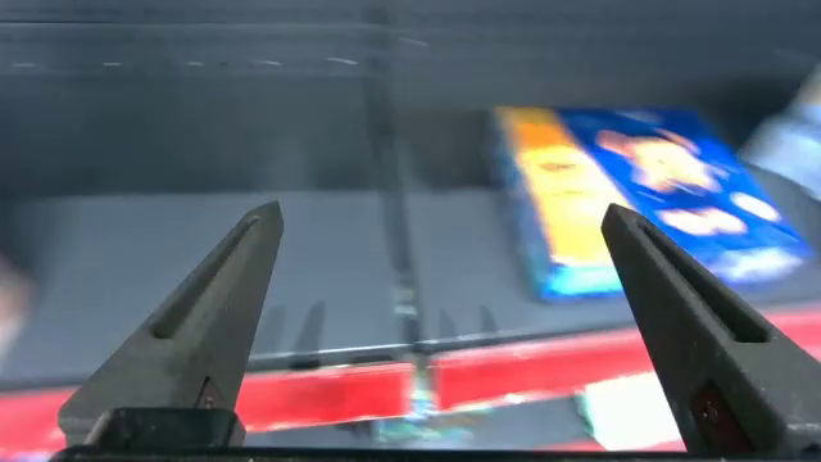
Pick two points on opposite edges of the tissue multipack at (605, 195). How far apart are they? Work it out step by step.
Actual size ≈ 16.2 cm
Edge pixels: (510, 204), (754, 183)
Apparent size = √((754 - 510)² + (204 - 183)²) = 245 px
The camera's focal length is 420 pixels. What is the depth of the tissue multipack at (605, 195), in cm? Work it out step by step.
Depth = focal length × actual size / apparent size = 420 × 16.2 / 245 = 27.8 cm
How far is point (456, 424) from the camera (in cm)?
56.0
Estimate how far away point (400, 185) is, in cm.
33.6
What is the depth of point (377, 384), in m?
0.250
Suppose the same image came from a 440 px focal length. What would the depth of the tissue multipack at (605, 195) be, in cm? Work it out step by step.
Depth = focal length × actual size / apparent size = 440 × 16.2 / 245 = 29.1 cm
